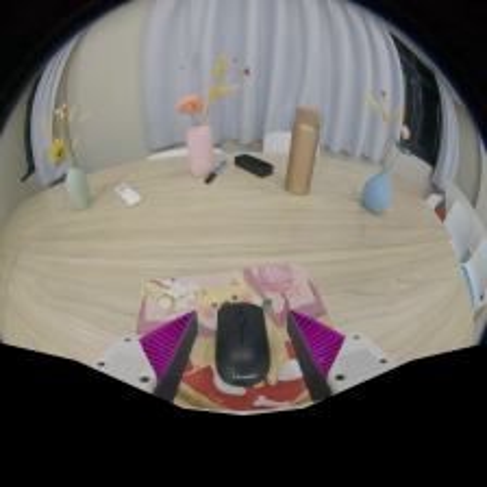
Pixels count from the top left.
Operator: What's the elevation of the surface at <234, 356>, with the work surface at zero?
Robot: About 3.9 cm.
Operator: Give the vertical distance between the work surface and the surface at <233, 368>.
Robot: About 3.5 cm.
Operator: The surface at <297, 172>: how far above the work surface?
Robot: About 6.1 cm.
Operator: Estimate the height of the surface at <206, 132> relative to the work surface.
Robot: About 13.2 cm.
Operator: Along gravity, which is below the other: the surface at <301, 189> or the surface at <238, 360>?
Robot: The surface at <301, 189>.
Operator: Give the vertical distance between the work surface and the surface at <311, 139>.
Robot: About 14.7 cm.
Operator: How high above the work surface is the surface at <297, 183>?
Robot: About 3.2 cm.
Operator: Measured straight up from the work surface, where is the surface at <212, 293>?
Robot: About 0.0 cm.
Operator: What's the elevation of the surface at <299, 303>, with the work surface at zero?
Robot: About 0.0 cm.
